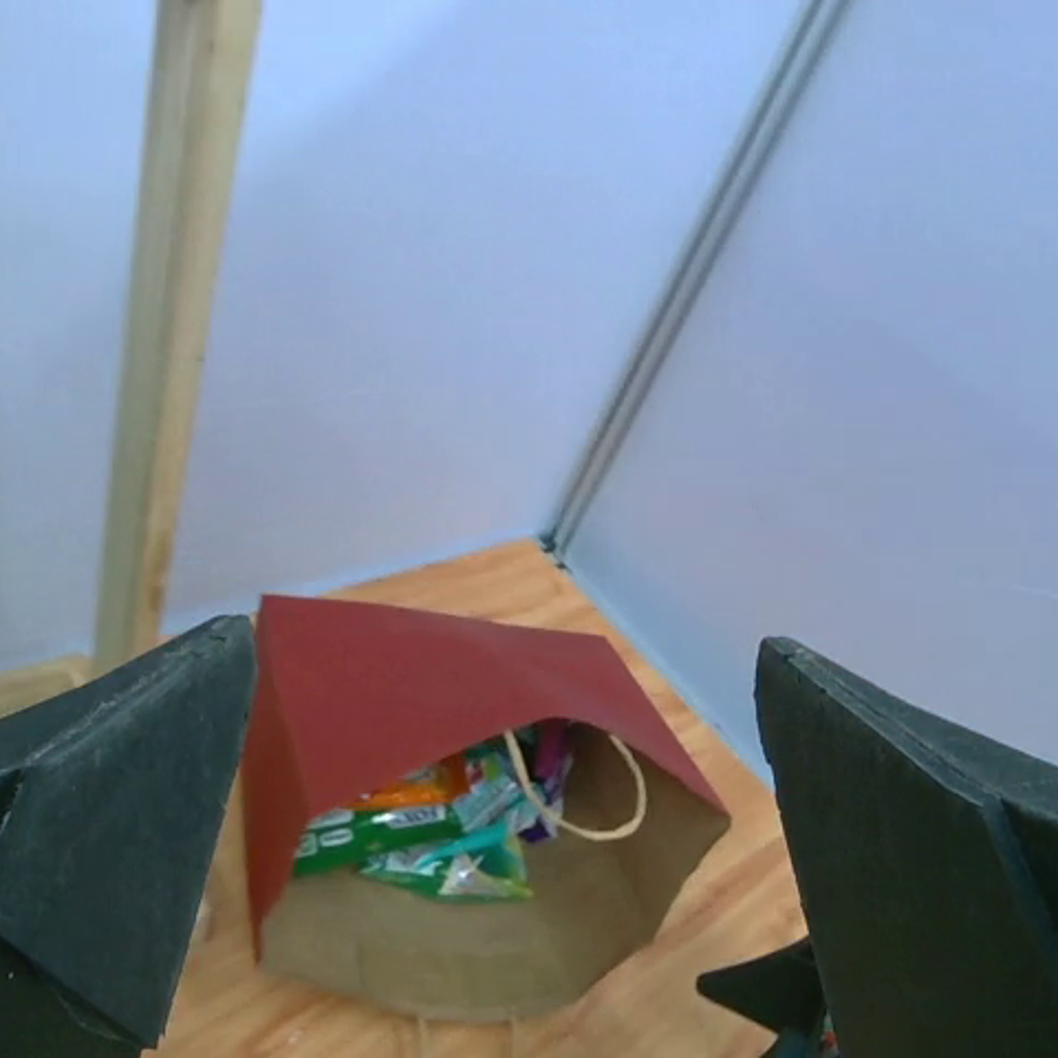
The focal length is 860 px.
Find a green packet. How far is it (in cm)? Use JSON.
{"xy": [338, 838], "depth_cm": 61.5}
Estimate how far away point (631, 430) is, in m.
1.01
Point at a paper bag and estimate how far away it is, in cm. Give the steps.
Pixel: (371, 693)
Edges: (244, 795), (713, 842)
Size in the image = sqrt((713 - 244)**2 + (842 - 795)**2) = 471 px
True size ~ 31.8 cm
Distance from the camera = focal length * true size / size in the image = 860 * 31.8 / 471 = 58.1 cm
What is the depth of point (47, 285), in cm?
51.3
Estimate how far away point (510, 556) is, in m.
1.03
